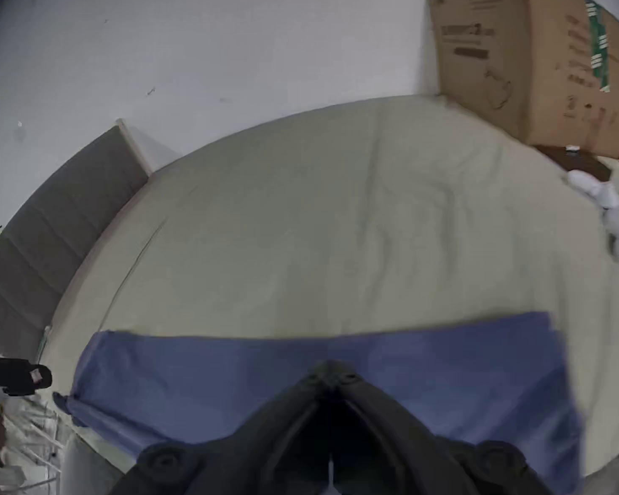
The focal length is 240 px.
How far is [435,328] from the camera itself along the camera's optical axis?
0.631 ft

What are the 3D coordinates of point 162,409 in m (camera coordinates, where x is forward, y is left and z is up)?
(0.198, 0.174, -0.179)

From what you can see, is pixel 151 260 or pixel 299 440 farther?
pixel 151 260

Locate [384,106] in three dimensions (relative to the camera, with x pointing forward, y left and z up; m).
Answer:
(0.734, -0.254, 0.507)

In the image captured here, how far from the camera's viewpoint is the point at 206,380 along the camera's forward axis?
218 mm

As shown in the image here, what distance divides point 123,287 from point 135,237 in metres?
0.20

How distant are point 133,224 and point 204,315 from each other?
22.41 inches

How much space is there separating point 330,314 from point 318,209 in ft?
0.61

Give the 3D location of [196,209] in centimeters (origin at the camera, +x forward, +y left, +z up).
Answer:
(51.8, 26.2, 9.1)

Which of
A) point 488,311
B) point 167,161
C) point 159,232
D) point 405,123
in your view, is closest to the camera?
point 488,311

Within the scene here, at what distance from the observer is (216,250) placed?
1.239 feet

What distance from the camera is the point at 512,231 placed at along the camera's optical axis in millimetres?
237

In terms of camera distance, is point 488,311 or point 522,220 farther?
point 522,220

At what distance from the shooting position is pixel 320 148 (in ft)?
1.83

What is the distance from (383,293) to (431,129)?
1.616 ft

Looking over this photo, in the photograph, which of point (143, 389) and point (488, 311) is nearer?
point (488, 311)

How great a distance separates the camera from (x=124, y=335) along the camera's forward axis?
307 millimetres

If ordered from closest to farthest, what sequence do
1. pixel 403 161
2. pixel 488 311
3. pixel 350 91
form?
pixel 488 311
pixel 403 161
pixel 350 91

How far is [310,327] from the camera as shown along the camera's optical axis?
9.22 inches

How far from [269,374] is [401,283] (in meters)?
0.16

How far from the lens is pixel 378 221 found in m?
0.32

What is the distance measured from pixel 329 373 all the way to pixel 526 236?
1.030ft

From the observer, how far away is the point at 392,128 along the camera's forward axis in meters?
0.56
